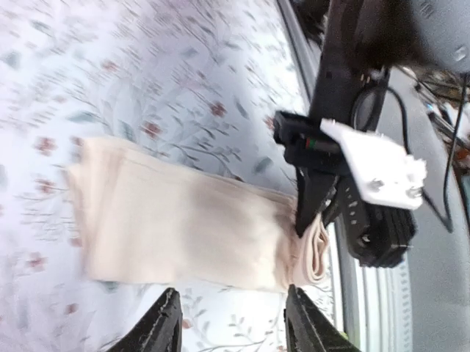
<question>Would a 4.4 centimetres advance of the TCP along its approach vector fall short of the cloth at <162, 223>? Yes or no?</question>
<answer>Yes</answer>
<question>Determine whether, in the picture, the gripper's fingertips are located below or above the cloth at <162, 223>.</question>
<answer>Below</answer>
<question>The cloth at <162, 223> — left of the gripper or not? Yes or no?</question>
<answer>Yes</answer>
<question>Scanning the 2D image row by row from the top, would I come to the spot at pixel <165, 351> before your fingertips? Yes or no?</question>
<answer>No</answer>
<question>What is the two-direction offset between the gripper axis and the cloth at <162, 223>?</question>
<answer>Left: 5.5 centimetres; down: 2.9 centimetres</answer>
